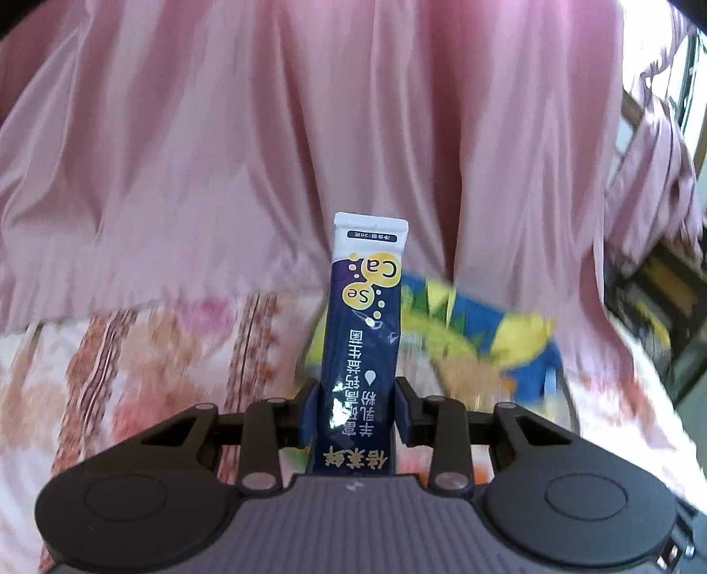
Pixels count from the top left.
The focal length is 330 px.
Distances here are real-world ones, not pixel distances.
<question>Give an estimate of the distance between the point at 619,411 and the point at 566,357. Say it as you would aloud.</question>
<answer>Six inches.</answer>
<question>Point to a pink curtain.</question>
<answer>265,133</answer>
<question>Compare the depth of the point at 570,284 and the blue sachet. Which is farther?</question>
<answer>The point at 570,284.</answer>
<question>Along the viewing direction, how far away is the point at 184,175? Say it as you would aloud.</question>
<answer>Sixteen inches.</answer>
